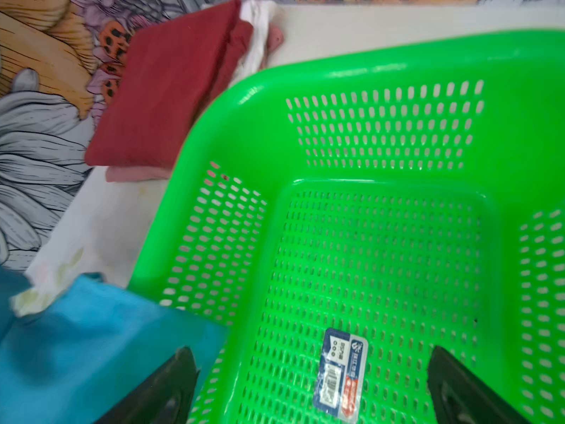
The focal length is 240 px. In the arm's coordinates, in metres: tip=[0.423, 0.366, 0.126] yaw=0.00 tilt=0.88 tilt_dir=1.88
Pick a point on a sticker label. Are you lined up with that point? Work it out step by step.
Sticker label: pixel (344, 348)
Spot straight below the gripper: (356, 339)
Gap right in the image ≈ -0.009 m
Gap up in the image ≈ -0.006 m
Image right, in the arm's axes = (cos(yaw), sin(yaw)) = (cos(0.00), sin(0.00)) = (1.000, 0.000)
Image up, in the arm's axes = (-sin(yaw), cos(yaw)) = (0.000, 1.000)
Move = gap right · image right + gap up · image up = -0.009 · (1.000, 0.000) + (-0.006) · (0.000, 1.000) = (-0.009, -0.006) m
Goal = tip + move = (0.423, 0.366) + (-0.009, -0.006) = (0.414, 0.360) m
Length of the move = √((-0.009)² + (-0.006)²) = 0.011 m
Lined up (within 0.02 m)? 0.011 < 0.02, so yes
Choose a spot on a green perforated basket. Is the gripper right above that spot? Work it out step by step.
Green perforated basket: pixel (413, 196)
Spot straight below the gripper: (356, 339)
Gap right in the image ≈ 0.058 m
Gap up in the image ≈ 0.109 m
Image right, in the arm's axes = (cos(yaw), sin(yaw)) = (cos(0.00), sin(0.00)) = (1.000, 0.000)
Image up, in the arm's axes = (-sin(yaw), cos(yaw)) = (0.000, 1.000)
Move = gap right · image right + gap up · image up = 0.058 · (1.000, 0.000) + 0.109 · (0.000, 1.000) = (0.058, 0.109) m
Goal = tip + move = (0.423, 0.366) + (0.058, 0.109) = (0.481, 0.475) m
Length of the move = √(0.058² + 0.109²) = 0.123 m
Lined up (within 0.02 m)? 0.123 ≥ 0.02, so no
